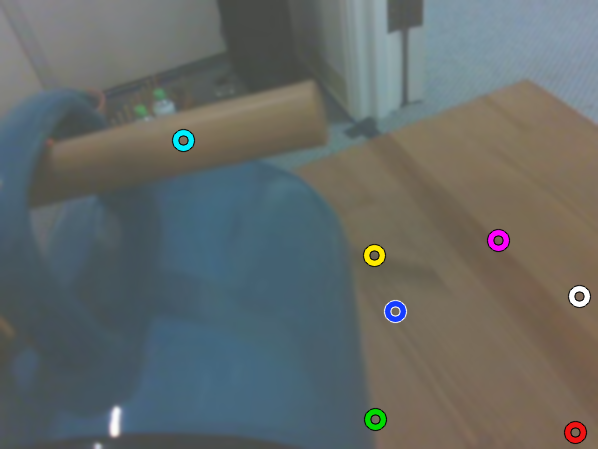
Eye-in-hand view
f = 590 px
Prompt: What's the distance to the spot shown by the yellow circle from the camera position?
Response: Around 387 mm.

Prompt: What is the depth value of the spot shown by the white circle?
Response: Around 342 mm.

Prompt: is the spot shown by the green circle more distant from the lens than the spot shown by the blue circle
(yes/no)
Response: No.

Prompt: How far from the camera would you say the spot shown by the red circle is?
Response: Around 287 mm.

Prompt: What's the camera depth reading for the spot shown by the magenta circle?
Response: Around 380 mm.

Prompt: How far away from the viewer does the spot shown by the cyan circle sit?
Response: Around 100 mm.

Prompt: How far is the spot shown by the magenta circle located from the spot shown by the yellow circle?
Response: Around 79 mm.

